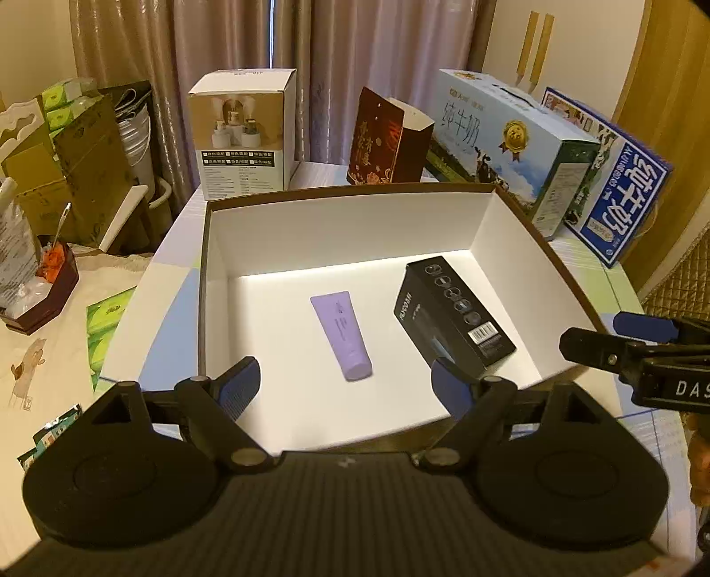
Q: Is the lilac tube located at (333, 309) farther from the camera than the black box located at (439, 313), or is it the other way around?
A: The lilac tube
Q: I'm curious how wide the lilac tube located at (333, 309) is.
A: Around 3.4 cm
